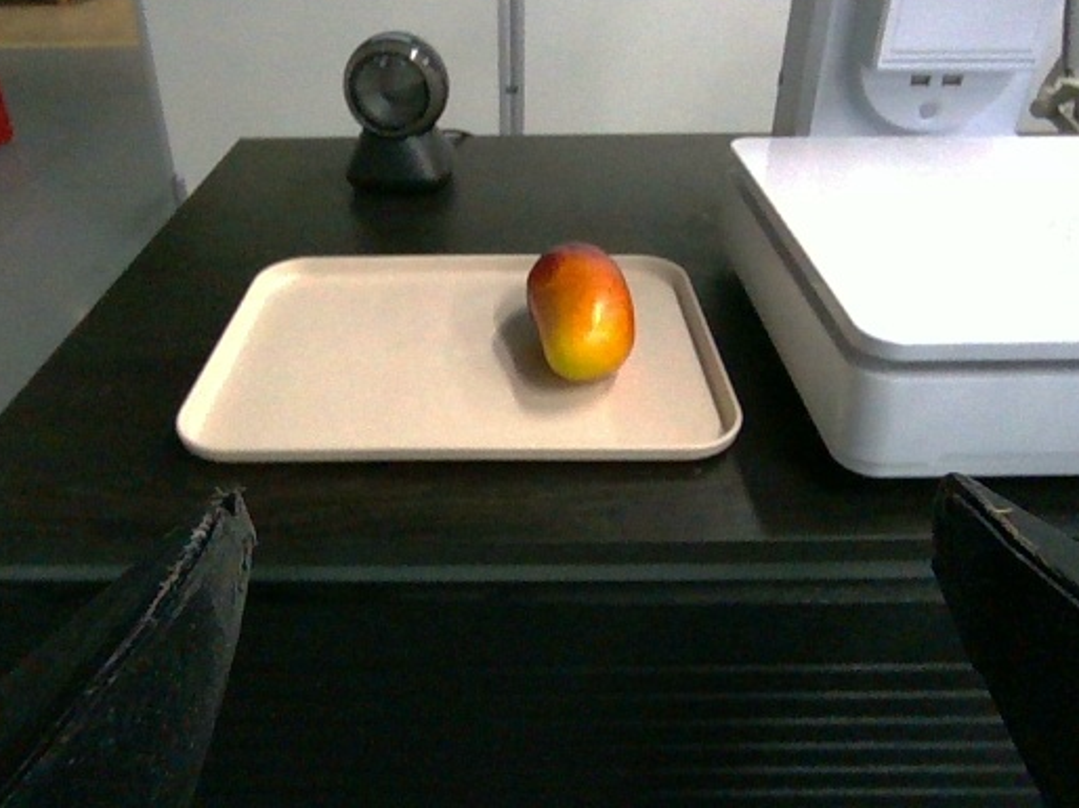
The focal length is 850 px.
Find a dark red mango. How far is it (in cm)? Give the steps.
Location: (582, 311)
Edges: (536, 328), (631, 296)
Span in the image = √((631 - 536)² + (328 - 296)²) = 100 px
True span ≈ 5.7 cm
Depth = focal length × true span / span in the image = 850 × 5.7 / 100 = 48.5 cm
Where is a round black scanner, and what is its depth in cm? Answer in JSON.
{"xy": [399, 105], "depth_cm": 73.2}
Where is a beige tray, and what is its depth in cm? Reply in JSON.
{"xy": [364, 380], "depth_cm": 49.7}
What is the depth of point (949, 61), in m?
0.615
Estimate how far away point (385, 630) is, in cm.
39.9
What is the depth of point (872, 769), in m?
0.445
